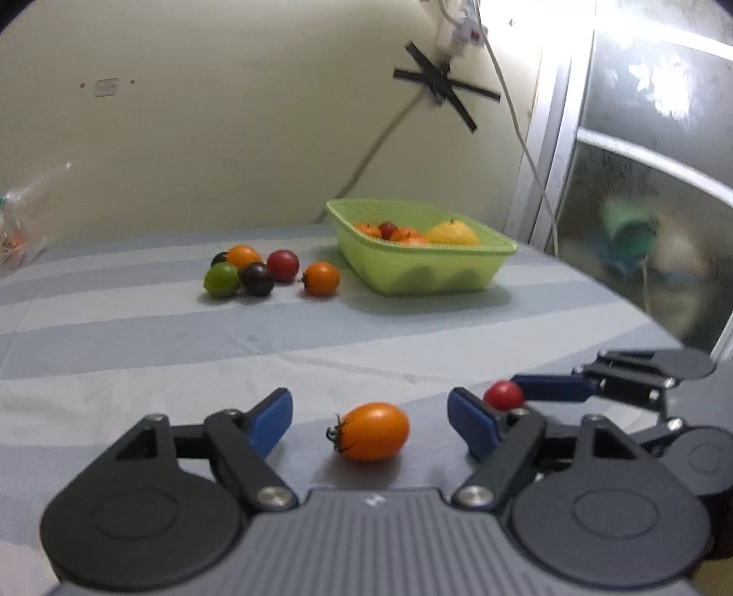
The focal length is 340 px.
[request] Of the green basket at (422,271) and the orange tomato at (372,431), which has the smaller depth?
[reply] the orange tomato
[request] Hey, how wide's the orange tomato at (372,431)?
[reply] approximately 3.7 centimetres
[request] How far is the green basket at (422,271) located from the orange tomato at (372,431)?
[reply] approximately 17.7 centimetres
